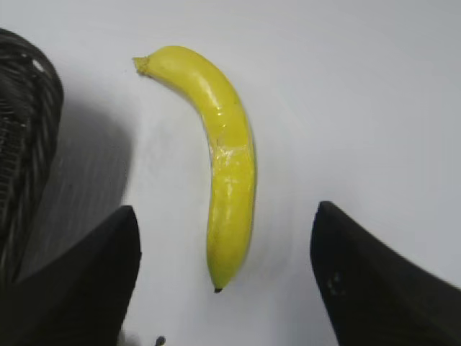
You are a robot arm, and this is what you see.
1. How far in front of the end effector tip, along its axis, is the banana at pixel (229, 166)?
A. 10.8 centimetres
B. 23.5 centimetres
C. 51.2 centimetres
A
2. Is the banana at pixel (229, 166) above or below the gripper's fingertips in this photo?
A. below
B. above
B
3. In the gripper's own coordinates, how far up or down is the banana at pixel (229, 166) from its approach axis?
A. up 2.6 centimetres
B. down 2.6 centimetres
B
